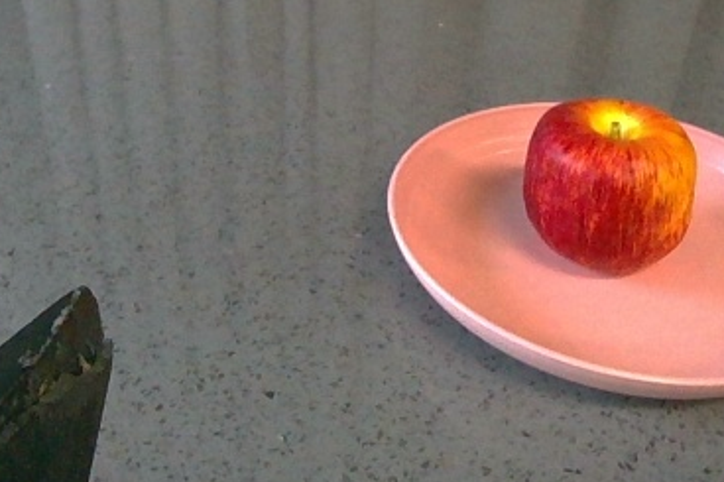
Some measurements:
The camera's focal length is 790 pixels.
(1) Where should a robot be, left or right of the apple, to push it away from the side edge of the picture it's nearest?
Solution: right
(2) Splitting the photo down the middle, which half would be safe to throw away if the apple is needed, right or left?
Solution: left
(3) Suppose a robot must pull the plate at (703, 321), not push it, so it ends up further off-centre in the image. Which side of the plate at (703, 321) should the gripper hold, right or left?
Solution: right
